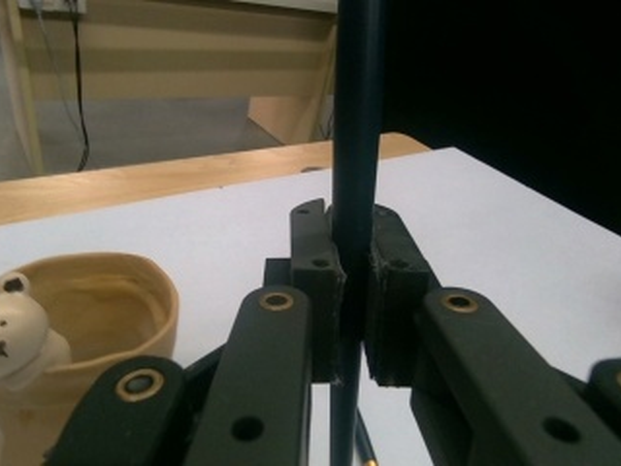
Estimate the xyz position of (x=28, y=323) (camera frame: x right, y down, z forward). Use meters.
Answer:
(-0.090, 0.029, 0.131)

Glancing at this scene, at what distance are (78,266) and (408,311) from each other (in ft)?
0.547

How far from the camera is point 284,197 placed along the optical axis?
16.71 inches

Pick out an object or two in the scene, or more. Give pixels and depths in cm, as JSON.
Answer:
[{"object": "bear cup", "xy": [86, 336], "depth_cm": 20.5}, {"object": "upright pencil", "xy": [358, 146], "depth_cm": 8.2}]

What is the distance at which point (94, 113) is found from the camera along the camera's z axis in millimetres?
2050

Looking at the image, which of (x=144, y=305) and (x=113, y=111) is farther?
(x=113, y=111)

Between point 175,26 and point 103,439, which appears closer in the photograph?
point 103,439

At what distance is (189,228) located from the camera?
35.1cm

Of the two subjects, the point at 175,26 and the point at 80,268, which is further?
the point at 175,26

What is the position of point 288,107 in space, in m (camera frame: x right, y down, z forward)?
(-0.113, -0.624, 2.098)

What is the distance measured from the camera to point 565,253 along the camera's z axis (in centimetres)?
44.5

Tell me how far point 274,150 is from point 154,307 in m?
0.382

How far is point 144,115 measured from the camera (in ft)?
7.021

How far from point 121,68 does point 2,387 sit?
1497 millimetres

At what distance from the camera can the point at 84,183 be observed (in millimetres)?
404

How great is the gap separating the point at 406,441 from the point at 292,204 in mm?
242

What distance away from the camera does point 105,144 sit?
1.833m

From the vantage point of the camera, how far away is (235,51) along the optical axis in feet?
5.215
